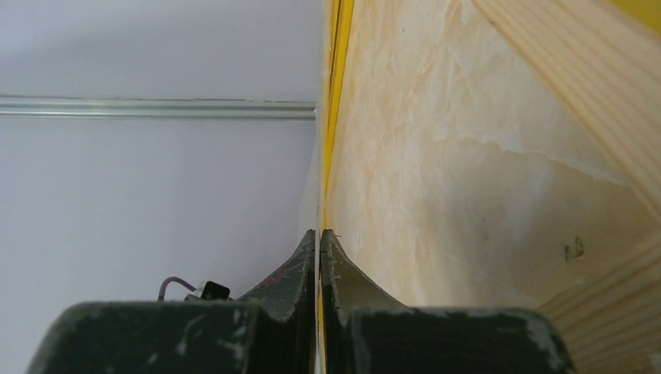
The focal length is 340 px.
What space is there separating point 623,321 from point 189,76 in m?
0.631

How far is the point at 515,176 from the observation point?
0.310 feet

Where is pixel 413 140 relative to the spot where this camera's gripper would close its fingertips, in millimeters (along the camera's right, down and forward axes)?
(45, -45, 20)

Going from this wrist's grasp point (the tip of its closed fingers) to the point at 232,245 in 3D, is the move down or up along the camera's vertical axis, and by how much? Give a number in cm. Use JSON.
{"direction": "down", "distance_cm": 8.6}

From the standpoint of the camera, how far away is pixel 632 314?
0.062m

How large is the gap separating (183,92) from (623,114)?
26.66 inches

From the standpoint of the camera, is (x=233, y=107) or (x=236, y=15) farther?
(x=233, y=107)

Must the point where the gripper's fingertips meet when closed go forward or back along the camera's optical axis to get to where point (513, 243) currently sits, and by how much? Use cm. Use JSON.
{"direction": "back", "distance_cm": 5.3}

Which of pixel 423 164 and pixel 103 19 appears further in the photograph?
pixel 103 19

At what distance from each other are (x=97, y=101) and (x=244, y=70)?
1.048 ft

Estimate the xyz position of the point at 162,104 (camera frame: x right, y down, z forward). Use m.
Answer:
(-0.328, -0.165, 0.653)

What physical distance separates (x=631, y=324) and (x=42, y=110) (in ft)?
2.786

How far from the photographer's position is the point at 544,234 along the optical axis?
8.4 centimetres

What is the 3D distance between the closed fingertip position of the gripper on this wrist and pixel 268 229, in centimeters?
52.4

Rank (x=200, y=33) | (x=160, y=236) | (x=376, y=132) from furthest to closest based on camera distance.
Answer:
(x=160, y=236) > (x=200, y=33) > (x=376, y=132)

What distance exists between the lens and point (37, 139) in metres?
0.632

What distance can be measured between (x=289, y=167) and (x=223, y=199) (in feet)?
0.472

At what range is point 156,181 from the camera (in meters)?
0.646

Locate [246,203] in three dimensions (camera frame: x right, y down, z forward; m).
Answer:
(-0.165, 0.028, 0.660)

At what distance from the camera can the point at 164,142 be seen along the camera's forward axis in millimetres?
661

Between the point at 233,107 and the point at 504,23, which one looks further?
the point at 233,107

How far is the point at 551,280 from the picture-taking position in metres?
0.082

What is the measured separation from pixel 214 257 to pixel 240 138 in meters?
0.239

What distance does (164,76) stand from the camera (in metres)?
0.569

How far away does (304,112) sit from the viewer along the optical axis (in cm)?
69.3

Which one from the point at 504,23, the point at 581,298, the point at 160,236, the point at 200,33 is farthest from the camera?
the point at 160,236

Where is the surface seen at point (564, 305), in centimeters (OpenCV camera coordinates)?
(5.4, 2.7, 7.7)
